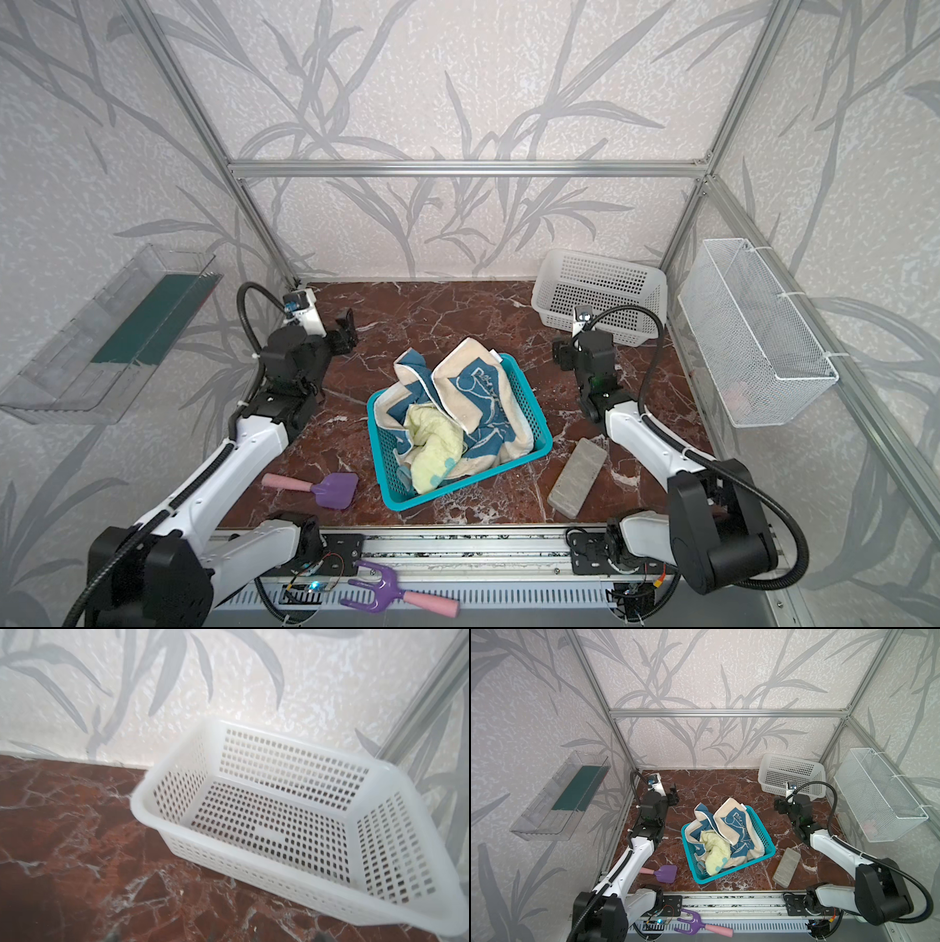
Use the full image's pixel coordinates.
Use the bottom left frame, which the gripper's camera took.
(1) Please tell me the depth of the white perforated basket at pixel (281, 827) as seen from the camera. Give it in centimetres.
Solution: I'd say 39.0 centimetres.
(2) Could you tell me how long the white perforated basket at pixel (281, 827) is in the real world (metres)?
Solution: Probably 0.355 metres.
